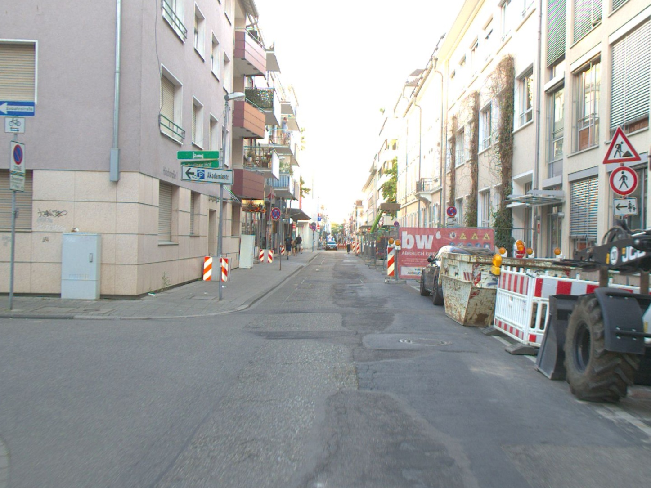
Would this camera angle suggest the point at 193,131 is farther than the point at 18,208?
Yes

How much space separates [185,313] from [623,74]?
12080 mm

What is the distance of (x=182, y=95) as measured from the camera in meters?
21.1

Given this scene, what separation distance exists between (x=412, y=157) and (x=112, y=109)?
53805 mm

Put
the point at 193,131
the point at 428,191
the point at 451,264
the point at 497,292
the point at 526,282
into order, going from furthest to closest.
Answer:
the point at 428,191 → the point at 193,131 → the point at 451,264 → the point at 497,292 → the point at 526,282

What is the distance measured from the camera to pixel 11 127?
14.7m

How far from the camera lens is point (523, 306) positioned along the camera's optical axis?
10.5 meters

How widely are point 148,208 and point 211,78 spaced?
933 centimetres

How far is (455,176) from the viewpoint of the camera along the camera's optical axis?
1725 inches

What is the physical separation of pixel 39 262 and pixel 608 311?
13.5 m

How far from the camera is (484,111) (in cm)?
3618

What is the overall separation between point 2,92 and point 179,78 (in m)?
4.90

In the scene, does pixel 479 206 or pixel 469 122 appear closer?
pixel 479 206

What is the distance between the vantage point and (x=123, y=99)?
54.8 ft

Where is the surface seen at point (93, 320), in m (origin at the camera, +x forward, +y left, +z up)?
(14.17, 4.46, -1.40)

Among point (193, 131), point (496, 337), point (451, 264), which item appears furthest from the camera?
point (193, 131)

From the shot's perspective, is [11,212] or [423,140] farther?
[423,140]

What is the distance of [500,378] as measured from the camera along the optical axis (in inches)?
313

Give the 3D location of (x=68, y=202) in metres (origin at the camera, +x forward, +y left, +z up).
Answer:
(16.73, 5.83, 0.90)

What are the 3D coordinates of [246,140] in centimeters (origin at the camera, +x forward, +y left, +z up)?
(3725, 402, 504)

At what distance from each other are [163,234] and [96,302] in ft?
13.2

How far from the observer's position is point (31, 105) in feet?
48.1

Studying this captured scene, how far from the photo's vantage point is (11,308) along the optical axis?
1502 cm
